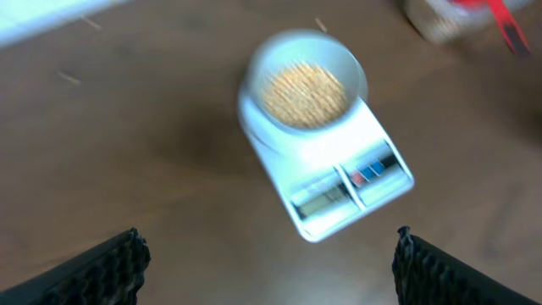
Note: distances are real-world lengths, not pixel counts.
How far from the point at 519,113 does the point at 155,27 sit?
0.54 m

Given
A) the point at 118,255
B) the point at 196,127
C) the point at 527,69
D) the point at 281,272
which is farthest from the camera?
the point at 527,69

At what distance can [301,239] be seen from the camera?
1.047 ft

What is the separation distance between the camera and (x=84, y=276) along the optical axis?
69 mm

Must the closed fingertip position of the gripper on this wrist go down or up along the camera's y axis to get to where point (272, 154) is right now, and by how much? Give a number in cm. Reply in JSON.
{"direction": "up", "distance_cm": 3.2}

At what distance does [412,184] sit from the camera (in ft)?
1.09

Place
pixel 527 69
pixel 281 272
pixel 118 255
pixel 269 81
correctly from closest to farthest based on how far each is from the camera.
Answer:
pixel 118 255 → pixel 281 272 → pixel 269 81 → pixel 527 69

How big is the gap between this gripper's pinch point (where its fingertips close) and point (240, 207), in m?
0.24

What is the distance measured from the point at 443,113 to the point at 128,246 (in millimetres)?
410

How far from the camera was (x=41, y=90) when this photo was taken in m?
0.38

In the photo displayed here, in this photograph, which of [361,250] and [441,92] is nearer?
[361,250]

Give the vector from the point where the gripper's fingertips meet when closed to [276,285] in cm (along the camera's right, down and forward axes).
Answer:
(0.5, 11.3, 20.8)

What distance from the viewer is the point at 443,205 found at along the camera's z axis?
0.33 meters

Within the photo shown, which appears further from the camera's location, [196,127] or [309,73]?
[196,127]

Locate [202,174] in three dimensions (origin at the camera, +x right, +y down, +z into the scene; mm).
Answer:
(-88, 27, 343)

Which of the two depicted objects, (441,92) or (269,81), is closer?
(269,81)

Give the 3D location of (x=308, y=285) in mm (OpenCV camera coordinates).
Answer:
(39, 146, 303)

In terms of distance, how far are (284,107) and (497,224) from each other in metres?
0.29

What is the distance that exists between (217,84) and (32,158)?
25.4 cm

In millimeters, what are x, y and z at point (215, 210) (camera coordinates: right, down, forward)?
(-69, 69, 329)

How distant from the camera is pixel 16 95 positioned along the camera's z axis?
0.38 metres

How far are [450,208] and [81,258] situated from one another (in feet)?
1.23

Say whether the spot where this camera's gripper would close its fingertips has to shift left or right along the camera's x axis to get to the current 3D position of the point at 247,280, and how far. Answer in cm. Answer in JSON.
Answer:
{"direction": "left", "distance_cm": 2.7}

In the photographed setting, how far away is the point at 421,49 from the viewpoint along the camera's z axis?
1.345 feet

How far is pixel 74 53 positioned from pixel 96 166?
0.610ft

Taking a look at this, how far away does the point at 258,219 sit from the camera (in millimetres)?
326

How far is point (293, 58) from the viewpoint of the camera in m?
0.33
